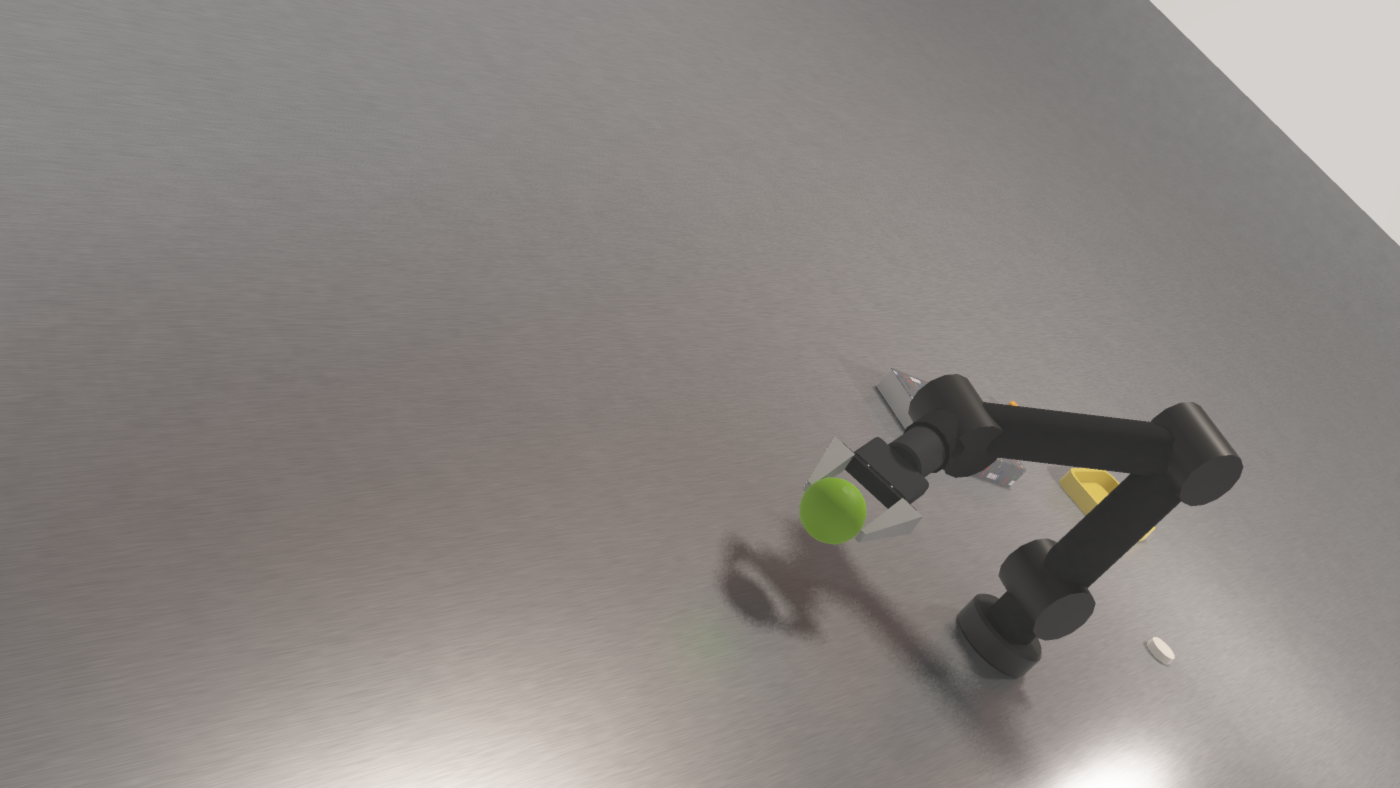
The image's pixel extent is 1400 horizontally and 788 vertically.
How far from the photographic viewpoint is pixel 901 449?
99.81 inches

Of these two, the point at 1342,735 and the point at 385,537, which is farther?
the point at 1342,735

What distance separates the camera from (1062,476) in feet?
11.099

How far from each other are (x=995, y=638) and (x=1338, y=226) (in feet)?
14.540

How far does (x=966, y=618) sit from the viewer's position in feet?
8.891

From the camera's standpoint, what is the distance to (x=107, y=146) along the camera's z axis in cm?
221.0

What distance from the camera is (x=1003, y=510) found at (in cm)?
311.1

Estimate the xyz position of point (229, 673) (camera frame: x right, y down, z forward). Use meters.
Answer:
(-0.345, 0.205, 1.734)

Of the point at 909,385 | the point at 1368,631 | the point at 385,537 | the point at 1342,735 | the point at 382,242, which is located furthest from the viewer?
the point at 1368,631

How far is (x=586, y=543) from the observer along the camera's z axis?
225.9 centimetres

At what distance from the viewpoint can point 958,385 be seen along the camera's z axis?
103.61 inches

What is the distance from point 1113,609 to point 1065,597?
0.483m

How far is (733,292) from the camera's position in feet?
9.982

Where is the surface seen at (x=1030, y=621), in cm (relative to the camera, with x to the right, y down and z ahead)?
(37.4, 25.7, 267.2)

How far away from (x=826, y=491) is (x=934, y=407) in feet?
0.853

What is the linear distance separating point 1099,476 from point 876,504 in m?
0.725

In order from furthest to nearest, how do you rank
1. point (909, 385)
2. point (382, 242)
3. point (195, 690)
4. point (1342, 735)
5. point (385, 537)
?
1. point (1342, 735)
2. point (909, 385)
3. point (382, 242)
4. point (385, 537)
5. point (195, 690)

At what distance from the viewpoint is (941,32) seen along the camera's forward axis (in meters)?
5.109

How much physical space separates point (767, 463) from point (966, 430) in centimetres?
24.6

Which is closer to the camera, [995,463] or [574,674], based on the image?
[574,674]

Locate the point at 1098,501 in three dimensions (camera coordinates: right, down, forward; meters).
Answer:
(0.573, 0.155, 3.398)

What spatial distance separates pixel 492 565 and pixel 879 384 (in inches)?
44.20

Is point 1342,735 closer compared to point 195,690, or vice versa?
point 195,690
